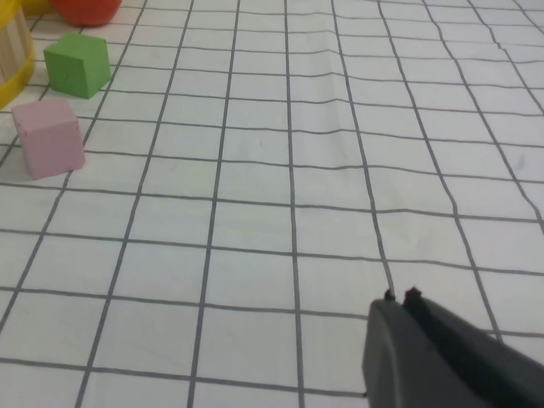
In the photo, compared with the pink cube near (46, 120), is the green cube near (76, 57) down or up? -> up
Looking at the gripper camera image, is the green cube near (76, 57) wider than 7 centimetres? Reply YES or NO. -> NO.
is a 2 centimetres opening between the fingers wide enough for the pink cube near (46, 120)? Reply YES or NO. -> NO.
